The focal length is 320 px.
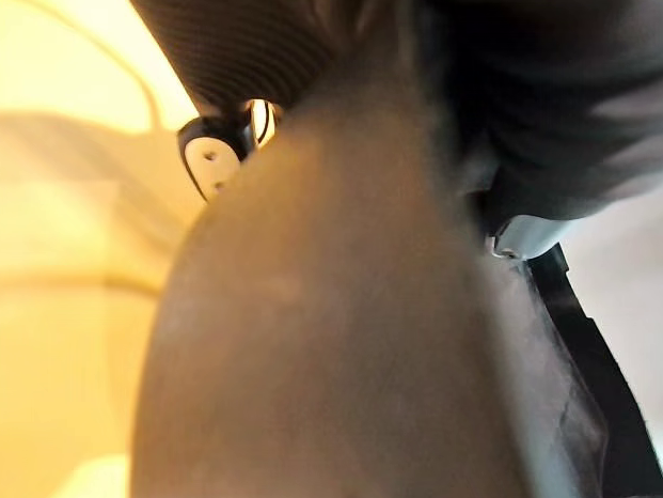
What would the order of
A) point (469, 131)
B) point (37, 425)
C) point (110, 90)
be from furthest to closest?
point (110, 90), point (37, 425), point (469, 131)

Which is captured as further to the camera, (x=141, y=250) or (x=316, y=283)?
(x=141, y=250)

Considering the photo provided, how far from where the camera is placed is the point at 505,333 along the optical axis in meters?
0.060

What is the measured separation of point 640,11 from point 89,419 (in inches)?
6.62

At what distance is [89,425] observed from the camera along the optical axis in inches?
4.47

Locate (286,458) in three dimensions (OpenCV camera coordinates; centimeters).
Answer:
(-0.8, 3.9, 5.9)

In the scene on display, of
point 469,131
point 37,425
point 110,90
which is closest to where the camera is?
point 469,131

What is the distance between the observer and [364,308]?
0.196 feet

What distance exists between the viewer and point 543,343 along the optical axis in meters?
0.066

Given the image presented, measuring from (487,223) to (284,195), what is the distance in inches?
1.80

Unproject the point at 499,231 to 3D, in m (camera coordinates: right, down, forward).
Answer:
(0.038, -0.004, 0.071)

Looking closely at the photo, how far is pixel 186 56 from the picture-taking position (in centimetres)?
6.7

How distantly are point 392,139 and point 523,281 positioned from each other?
45 mm

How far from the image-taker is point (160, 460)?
0.077 meters

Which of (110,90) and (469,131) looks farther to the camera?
(110,90)

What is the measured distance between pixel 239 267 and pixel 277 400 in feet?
0.098

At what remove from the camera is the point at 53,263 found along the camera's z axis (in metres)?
0.117

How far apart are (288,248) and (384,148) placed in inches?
1.11

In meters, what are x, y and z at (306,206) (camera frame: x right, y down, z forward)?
(-0.005, -0.009, 0.069)

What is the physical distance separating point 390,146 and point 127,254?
0.393 ft

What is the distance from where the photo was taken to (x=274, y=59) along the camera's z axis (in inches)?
2.64

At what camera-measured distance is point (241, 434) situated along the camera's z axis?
0.064 meters

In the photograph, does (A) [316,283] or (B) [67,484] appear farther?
(B) [67,484]
